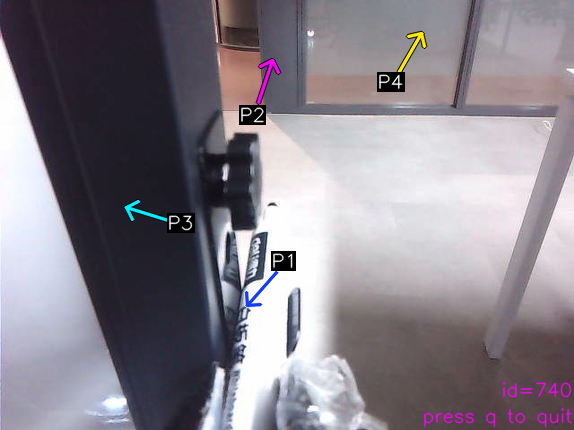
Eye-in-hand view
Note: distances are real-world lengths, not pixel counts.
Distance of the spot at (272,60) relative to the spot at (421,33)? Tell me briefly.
Just about 0.91 m.
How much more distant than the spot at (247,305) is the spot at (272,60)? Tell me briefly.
Estimated 2.42 m.
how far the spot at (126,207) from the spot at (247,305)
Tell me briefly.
Straight line: 0.05 m.
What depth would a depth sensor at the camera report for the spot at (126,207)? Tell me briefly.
Close to 0.09 m.
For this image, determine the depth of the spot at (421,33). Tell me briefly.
About 2.44 m.
